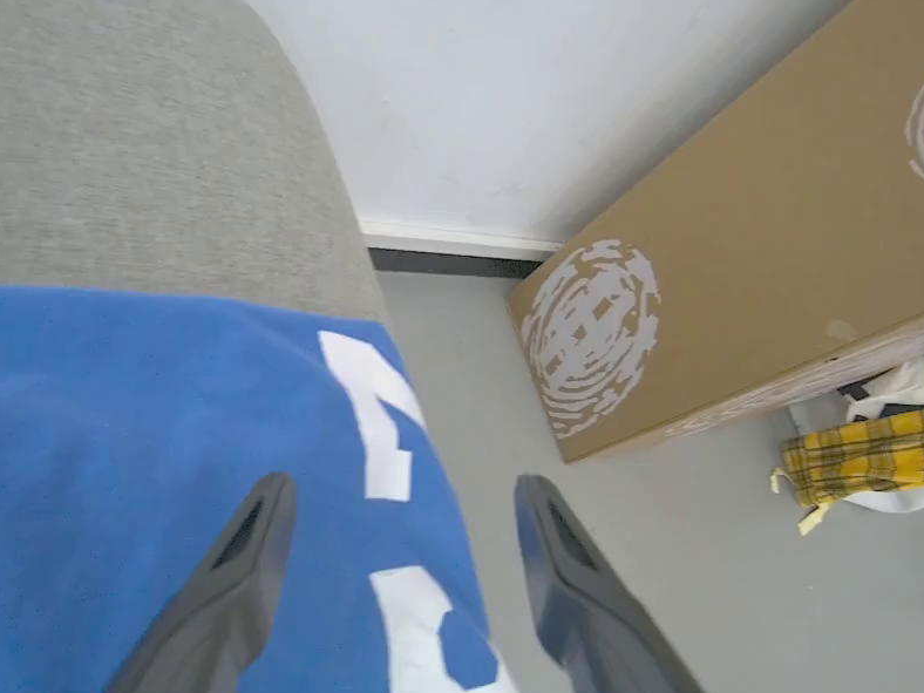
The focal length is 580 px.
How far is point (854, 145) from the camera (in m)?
0.414
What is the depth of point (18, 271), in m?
0.157
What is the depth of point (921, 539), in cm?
103.9
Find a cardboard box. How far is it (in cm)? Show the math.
Location: (833, 219)
Edge pixels: (790, 54), (907, 340)
Size in the image = sqrt((907 - 790)^2 + (340 - 54)^2) = 309 px
Real size ≈ 24.0 cm
Depth = focal length * real size / size in the image = 580 * 24.0 / 309 = 45.0 cm
